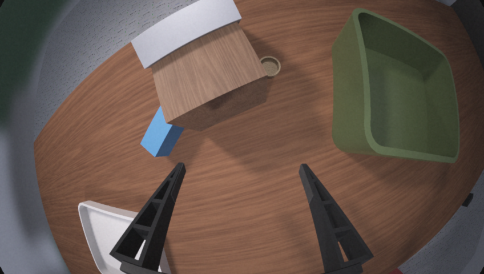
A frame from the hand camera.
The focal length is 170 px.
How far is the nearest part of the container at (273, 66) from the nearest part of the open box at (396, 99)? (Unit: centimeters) 8 cm
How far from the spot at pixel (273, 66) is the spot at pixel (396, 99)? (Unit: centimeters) 20 cm
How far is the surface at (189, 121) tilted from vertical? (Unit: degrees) 0°
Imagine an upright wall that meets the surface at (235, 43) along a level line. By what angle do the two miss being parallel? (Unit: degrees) 90°
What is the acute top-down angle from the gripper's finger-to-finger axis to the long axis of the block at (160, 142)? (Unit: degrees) 58°
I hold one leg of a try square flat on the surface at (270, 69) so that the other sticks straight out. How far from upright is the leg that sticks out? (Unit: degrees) 0°
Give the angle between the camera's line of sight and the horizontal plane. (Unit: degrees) 82°
